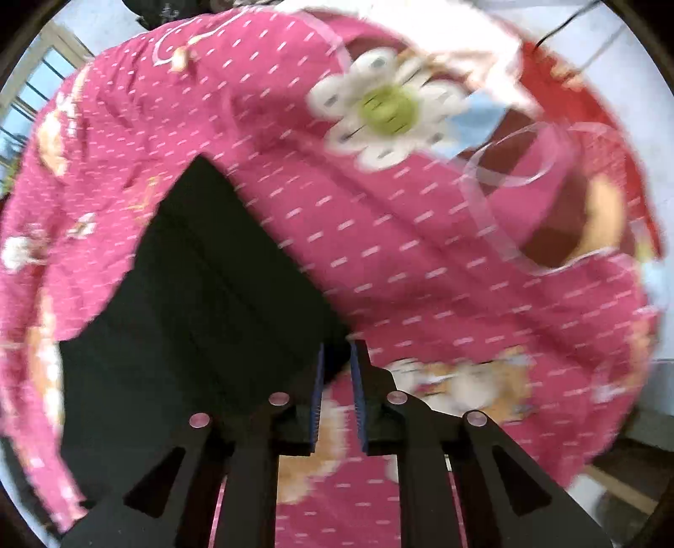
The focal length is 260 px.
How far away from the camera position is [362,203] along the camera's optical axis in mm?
143

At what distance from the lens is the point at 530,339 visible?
0.124m

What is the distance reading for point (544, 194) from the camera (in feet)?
0.383

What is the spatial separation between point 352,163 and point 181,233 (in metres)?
0.128

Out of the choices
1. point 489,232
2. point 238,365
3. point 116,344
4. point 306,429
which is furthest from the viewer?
point 116,344

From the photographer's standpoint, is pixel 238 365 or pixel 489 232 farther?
pixel 238 365

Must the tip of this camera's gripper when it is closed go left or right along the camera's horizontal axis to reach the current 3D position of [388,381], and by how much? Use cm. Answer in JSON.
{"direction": "right", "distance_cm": 1.8}

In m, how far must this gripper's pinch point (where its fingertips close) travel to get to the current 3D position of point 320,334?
0.021

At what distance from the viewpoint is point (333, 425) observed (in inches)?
5.60

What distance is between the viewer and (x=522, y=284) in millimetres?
123

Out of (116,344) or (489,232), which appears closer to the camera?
(489,232)

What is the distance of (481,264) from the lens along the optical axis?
13.0 cm

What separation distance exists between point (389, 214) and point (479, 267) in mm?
60

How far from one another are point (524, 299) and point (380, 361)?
0.322ft

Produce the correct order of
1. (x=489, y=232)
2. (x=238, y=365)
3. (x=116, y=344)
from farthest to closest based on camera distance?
(x=116, y=344) → (x=238, y=365) → (x=489, y=232)

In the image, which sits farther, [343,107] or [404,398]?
[343,107]

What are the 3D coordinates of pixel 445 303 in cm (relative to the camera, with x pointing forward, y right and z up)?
(13.9, 6.3, -1.2)

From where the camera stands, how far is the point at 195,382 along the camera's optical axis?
154mm

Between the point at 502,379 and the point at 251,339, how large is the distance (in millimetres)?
157

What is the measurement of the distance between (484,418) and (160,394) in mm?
213

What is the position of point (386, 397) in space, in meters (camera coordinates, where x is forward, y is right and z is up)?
(0.078, 0.016, -0.037)

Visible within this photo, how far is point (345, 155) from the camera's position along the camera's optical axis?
155 millimetres

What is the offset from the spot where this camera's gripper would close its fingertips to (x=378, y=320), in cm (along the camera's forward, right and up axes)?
(3.0, 2.6, 1.3)

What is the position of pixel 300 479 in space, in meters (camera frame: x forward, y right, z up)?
(0.140, -0.024, -0.135)

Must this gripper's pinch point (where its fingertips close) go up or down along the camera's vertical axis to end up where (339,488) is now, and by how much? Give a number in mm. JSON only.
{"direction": "down", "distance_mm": 95}

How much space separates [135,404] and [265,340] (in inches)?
6.06

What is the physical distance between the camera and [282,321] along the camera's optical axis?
0.149m
